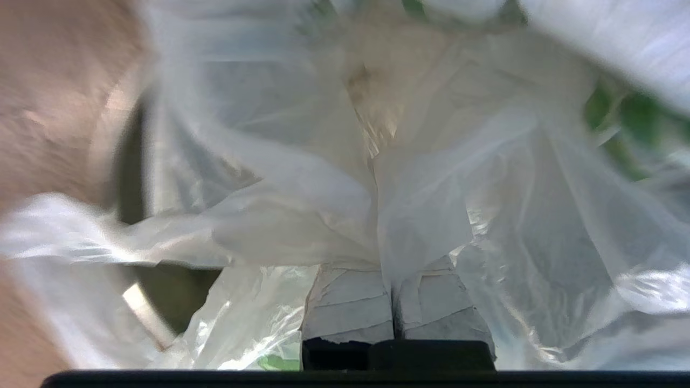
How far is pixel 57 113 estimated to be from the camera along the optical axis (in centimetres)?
47.3

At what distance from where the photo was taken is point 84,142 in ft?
1.602
